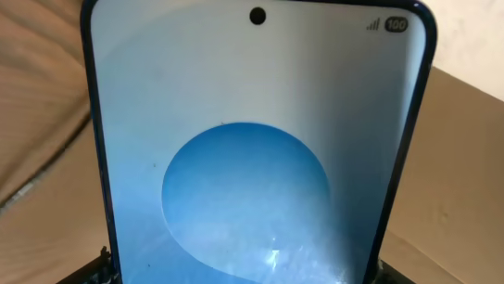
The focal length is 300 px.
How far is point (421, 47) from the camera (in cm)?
6.3
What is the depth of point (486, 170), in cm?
71.1
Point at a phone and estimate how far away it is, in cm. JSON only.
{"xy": [256, 94], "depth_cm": 7.0}
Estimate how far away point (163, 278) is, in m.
0.089
